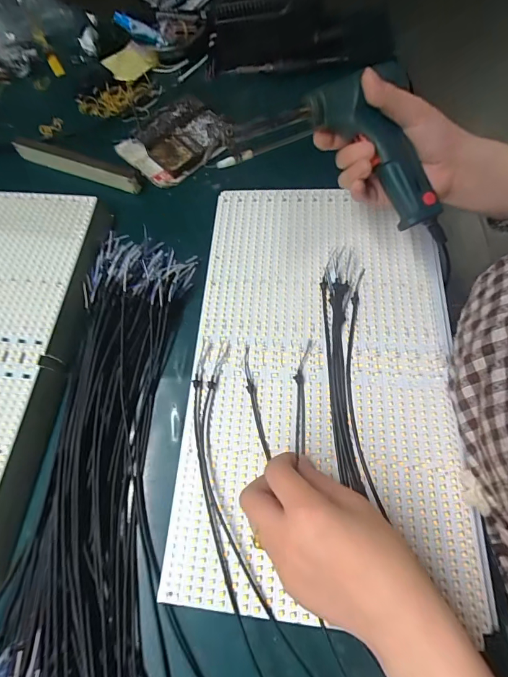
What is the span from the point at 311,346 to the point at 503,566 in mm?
244

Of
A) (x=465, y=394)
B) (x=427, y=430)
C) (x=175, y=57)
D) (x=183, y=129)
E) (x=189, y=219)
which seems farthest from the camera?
(x=175, y=57)

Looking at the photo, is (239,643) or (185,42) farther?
(185,42)

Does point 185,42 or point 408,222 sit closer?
point 408,222

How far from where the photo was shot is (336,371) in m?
0.343

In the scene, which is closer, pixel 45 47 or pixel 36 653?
pixel 36 653

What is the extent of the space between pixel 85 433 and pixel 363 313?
29.5 centimetres

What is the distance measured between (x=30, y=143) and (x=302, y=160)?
36.9cm

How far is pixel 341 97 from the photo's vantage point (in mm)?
305

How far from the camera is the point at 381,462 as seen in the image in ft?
1.015

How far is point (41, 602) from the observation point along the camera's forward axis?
0.279m

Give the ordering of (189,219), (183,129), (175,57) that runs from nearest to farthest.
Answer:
(189,219), (183,129), (175,57)

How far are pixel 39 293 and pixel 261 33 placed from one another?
0.482 meters

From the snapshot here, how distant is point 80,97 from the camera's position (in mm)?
542

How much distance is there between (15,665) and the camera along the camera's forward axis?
263mm

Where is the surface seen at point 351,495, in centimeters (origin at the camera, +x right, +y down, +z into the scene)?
(6.8, 11.0, 25.4)

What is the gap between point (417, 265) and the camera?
1.275 feet

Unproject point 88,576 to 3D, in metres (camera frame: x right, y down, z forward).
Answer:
(-0.137, 0.197, 0.287)

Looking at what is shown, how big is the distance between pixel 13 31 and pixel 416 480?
857 millimetres

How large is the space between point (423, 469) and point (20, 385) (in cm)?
37.1

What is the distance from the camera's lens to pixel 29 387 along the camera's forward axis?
32.9cm

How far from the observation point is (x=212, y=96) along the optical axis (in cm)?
57.0

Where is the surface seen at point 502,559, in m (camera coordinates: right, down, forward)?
(0.209, 0.187, 0.313)
